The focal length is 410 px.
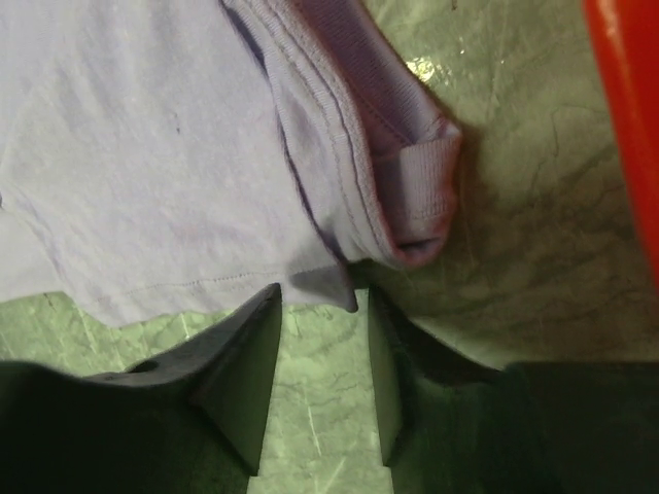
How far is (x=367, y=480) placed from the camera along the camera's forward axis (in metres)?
0.194

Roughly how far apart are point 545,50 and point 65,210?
8.99 inches

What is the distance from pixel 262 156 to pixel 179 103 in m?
0.040

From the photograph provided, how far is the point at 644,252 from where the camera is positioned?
0.343 feet

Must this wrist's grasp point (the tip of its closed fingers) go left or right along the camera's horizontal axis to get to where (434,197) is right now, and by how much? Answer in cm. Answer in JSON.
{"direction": "right", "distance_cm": 3.1}

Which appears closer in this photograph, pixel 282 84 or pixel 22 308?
pixel 282 84

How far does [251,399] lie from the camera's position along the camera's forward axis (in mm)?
99

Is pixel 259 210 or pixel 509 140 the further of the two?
pixel 259 210

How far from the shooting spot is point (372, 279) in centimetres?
14.9

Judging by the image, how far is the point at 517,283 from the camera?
0.124 metres

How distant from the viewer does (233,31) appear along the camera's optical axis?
0.117 m

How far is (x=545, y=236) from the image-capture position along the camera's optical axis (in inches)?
4.52

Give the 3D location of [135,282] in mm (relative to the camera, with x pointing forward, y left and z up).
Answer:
(208, 105, -20)

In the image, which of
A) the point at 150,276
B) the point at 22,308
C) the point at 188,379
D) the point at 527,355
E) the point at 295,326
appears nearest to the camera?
the point at 188,379

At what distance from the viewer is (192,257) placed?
181 mm

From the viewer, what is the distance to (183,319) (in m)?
0.216

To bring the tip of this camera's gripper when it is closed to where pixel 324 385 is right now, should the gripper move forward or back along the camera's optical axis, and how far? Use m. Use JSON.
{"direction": "forward", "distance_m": 0.034}

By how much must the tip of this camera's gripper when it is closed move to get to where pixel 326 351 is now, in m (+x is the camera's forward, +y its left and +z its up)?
(0.025, -0.001, -0.027)

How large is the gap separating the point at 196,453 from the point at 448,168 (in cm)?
8.7

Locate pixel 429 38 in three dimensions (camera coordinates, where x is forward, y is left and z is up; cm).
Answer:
(11.0, -2.5, 5.6)

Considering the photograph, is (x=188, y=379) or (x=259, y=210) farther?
(x=259, y=210)

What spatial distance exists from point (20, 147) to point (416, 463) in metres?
0.231

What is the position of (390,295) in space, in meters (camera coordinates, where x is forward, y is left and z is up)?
(0.147, -0.019, -0.019)

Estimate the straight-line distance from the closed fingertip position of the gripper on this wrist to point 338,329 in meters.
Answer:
0.024

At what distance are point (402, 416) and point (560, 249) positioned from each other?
0.075 m

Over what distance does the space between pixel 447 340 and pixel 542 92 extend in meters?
0.085

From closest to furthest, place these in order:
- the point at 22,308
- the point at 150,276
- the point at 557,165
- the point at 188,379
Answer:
the point at 188,379 → the point at 557,165 → the point at 150,276 → the point at 22,308
